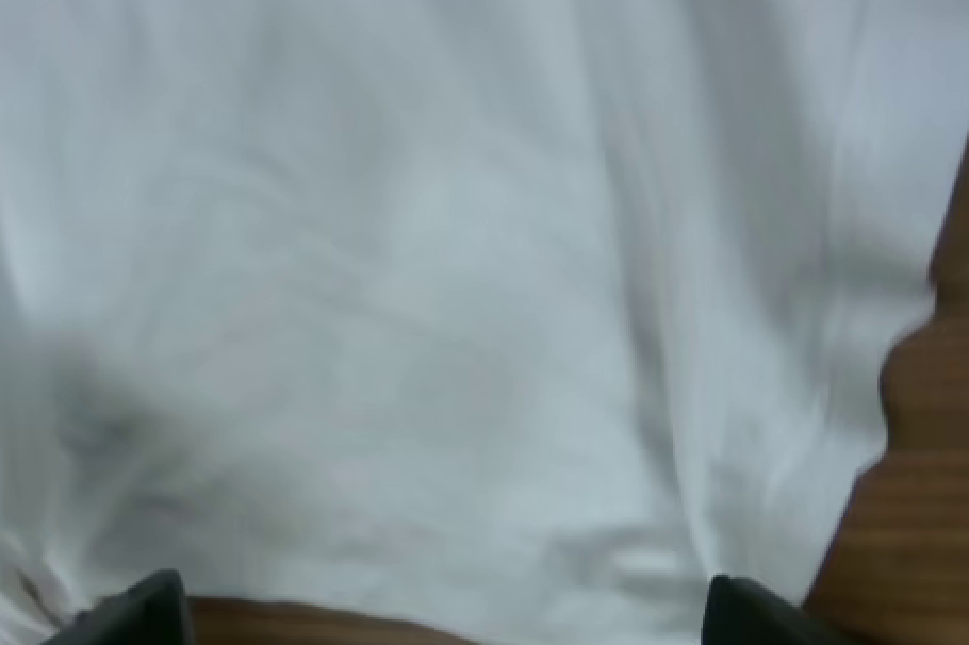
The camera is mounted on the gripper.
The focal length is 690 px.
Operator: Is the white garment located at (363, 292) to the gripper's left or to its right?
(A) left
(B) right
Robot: (A)
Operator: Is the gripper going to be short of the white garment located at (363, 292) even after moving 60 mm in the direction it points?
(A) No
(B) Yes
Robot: (B)
